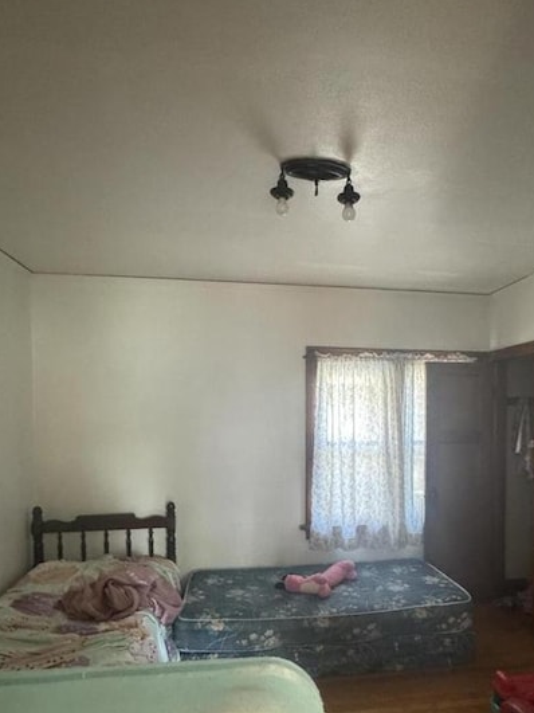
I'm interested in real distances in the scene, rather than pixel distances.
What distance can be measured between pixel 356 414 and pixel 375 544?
3.35 feet

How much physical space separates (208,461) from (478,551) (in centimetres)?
226

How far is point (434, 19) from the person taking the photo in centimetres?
123

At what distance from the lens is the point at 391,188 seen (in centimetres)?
209

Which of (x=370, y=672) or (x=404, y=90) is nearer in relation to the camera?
(x=404, y=90)

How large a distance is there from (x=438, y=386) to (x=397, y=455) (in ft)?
2.14

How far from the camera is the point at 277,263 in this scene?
3196mm

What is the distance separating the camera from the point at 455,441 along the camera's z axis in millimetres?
3594

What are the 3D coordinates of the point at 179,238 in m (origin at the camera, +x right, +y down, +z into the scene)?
(-0.46, -0.61, 2.80)

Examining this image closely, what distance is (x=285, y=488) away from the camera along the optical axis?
3.51 metres

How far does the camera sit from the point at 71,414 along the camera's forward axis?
3480 mm

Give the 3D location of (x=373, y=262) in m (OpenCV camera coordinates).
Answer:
(0.70, -0.57, 3.10)

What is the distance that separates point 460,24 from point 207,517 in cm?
310

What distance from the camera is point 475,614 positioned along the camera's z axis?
3252mm

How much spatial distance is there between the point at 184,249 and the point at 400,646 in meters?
2.67

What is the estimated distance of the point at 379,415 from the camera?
140 inches

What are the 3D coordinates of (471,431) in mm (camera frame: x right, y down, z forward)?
(1642, 611, 3610)

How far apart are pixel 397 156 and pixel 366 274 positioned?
1.57 m

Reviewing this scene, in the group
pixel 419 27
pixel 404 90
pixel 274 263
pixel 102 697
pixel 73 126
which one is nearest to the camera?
pixel 102 697

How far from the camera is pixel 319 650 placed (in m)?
2.54

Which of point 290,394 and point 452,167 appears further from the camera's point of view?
point 290,394

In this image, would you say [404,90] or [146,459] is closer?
[404,90]

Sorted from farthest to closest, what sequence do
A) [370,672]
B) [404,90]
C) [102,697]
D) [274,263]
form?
[274,263]
[370,672]
[404,90]
[102,697]
